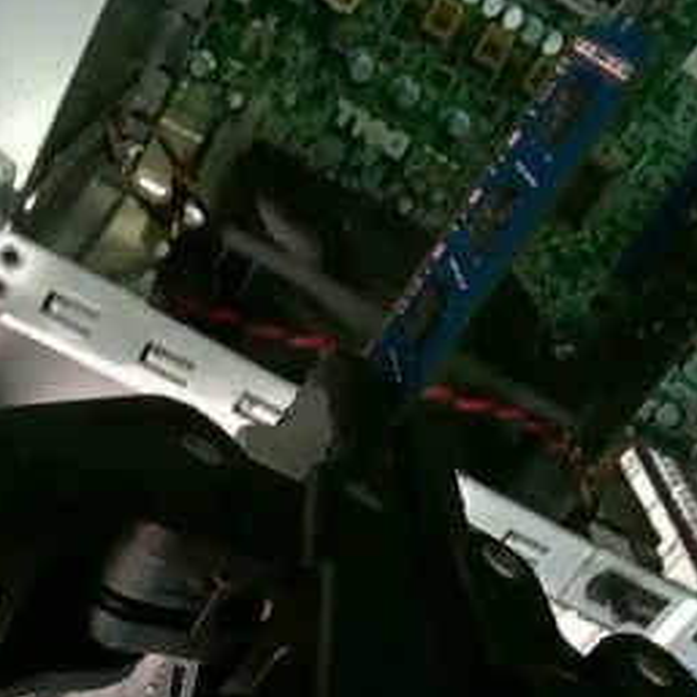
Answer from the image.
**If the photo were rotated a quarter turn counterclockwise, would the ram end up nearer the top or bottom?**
top

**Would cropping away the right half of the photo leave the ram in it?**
no

